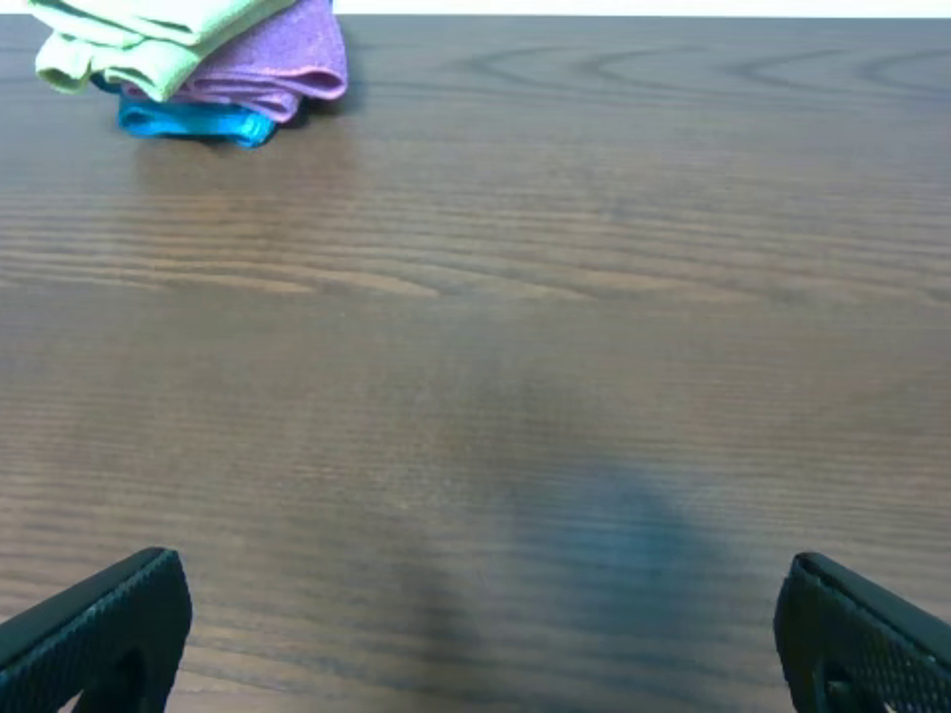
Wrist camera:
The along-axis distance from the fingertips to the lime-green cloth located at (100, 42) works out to 302 millimetres.
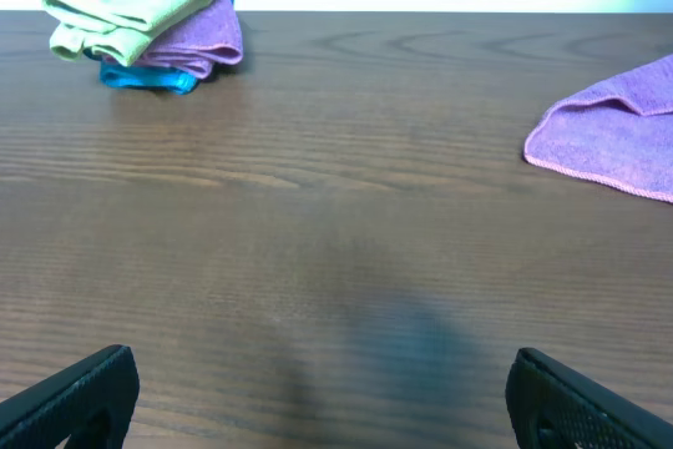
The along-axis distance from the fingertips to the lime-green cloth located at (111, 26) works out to 304 millimetres.
